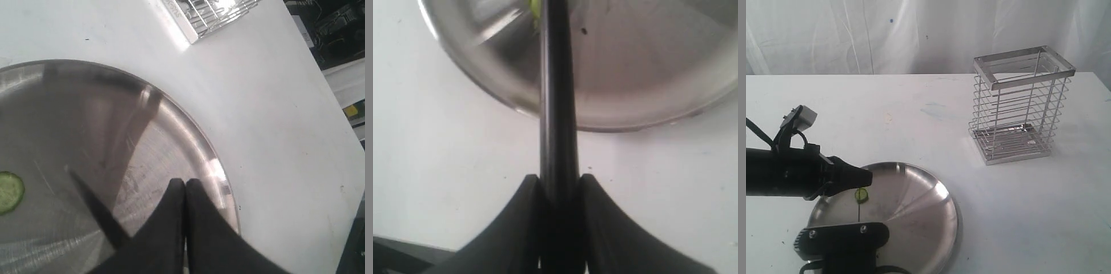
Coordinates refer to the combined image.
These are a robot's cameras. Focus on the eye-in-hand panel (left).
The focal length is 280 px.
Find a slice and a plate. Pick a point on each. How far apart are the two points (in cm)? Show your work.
Slice: pixel (8, 192), depth ~ 17.6 cm
Plate: pixel (171, 131), depth ~ 27.1 cm
Difference in the image plane ~ 10.4 cm
Depth difference = 27.1 - 17.6 = 9.5 cm
Total distance = sqrt(difference in the image plane**2 + depth difference**2) = sqrt(10.4**2 + 9.5**2) = 14.1 cm
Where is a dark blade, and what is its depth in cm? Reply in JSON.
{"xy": [94, 208], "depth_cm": 20.6}
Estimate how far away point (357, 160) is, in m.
0.59
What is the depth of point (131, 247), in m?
0.07
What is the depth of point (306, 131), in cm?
48.3
